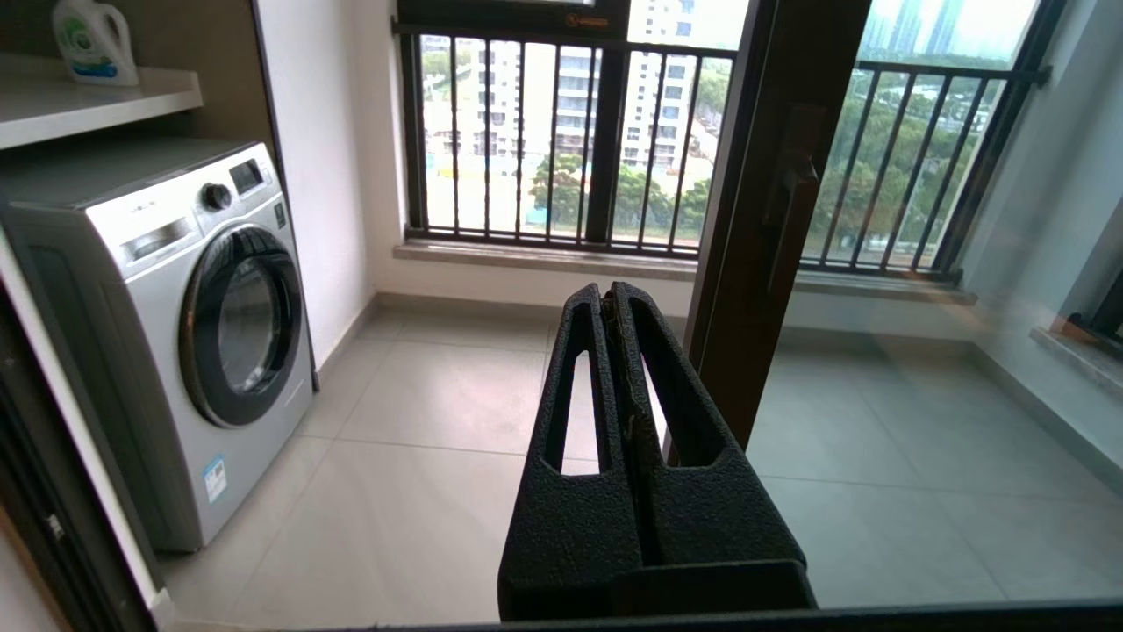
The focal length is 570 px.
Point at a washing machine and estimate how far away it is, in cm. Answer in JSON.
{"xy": [150, 226], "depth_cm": 107.1}
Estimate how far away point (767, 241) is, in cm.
57.7
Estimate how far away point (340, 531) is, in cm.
141.4
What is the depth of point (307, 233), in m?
1.73
